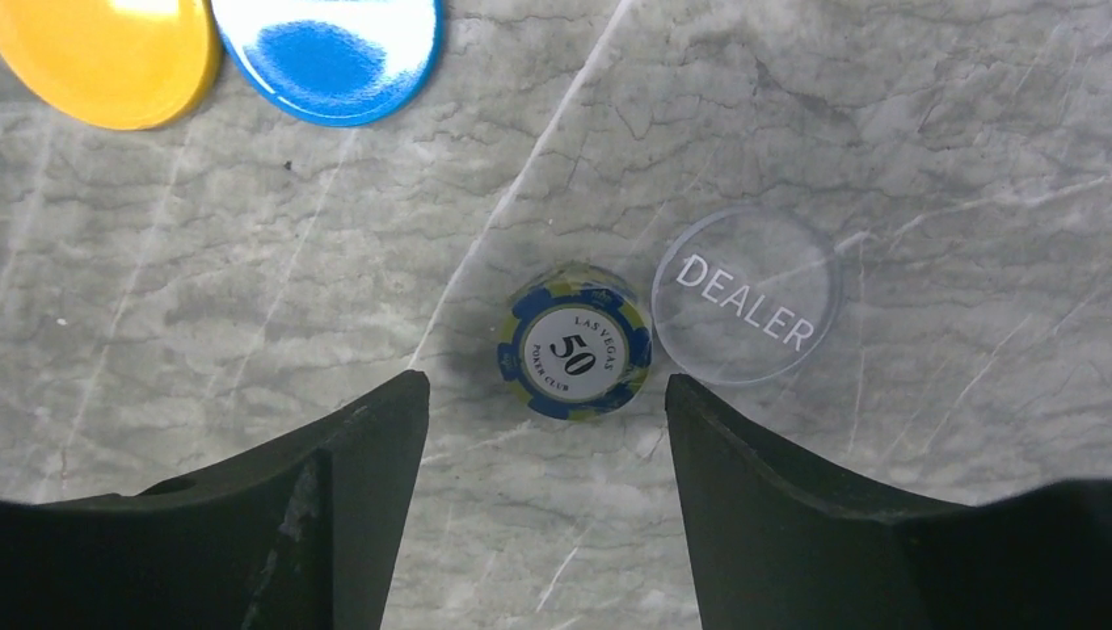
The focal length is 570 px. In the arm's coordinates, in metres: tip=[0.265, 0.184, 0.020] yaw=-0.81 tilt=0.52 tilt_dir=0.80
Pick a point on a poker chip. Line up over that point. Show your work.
Poker chip: at (577, 334)
Going straight down, the gripper lands at: (544, 382)
Offset right in the image ~ 0.009 m
Offset up in the image ~ 0.014 m
Image right, in the arm's axes = (cos(yaw), sin(yaw)) = (cos(-0.81), sin(-0.81)) = (0.689, -0.724)
Image up, in the arm's axes = (-sin(yaw), cos(yaw)) = (0.724, 0.689)
Move = offset right * image right + offset up * image up = 0.009 * (0.689, -0.724) + 0.014 * (0.724, 0.689) = (0.016, 0.003) m
Goal = tip + move = (0.265, 0.184) + (0.016, 0.003) = (0.281, 0.187) m
Length of the move = sqrt(0.016**2 + 0.003**2) = 0.016 m
Lined up before moving (within 0.02 m)? 0.016 < 0.02, so yes
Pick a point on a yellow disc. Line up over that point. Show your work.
Yellow disc: at (117, 58)
Going straight down, the gripper lands at: (544, 382)
Offset right in the image ~ -0.096 m
Offset up in the image ~ 0.079 m
Image right, in the arm's axes = (cos(yaw), sin(yaw)) = (cos(-0.81), sin(-0.81)) = (0.689, -0.724)
Image up, in the arm's axes = (-sin(yaw), cos(yaw)) = (0.724, 0.689)
Move = offset right * image right + offset up * image up = -0.096 * (0.689, -0.724) + 0.079 * (0.724, 0.689) = (-0.009, 0.124) m
Goal = tip + move = (0.265, 0.184) + (-0.009, 0.124) = (0.256, 0.308) m
Length of the move = sqrt((-0.009)**2 + 0.124**2) = 0.124 m
Lined up before moving (within 0.02 m)? 0.124 >= 0.02, so no
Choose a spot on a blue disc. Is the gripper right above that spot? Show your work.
Blue disc: at (333, 55)
Going straight down, the gripper lands at: (544, 382)
Offset right in the image ~ -0.047 m
Offset up in the image ~ 0.079 m
Image right, in the arm's axes = (cos(yaw), sin(yaw)) = (cos(-0.81), sin(-0.81)) = (0.689, -0.724)
Image up, in the arm's axes = (-sin(yaw), cos(yaw)) = (0.724, 0.689)
Move = offset right * image right + offset up * image up = -0.047 * (0.689, -0.724) + 0.079 * (0.724, 0.689) = (0.025, 0.088) m
Goal = tip + move = (0.265, 0.184) + (0.025, 0.088) = (0.290, 0.272) m
Length of the move = sqrt(0.025**2 + 0.088**2) = 0.091 m
Lined up (within 0.02 m)? 0.091 >= 0.02, so no
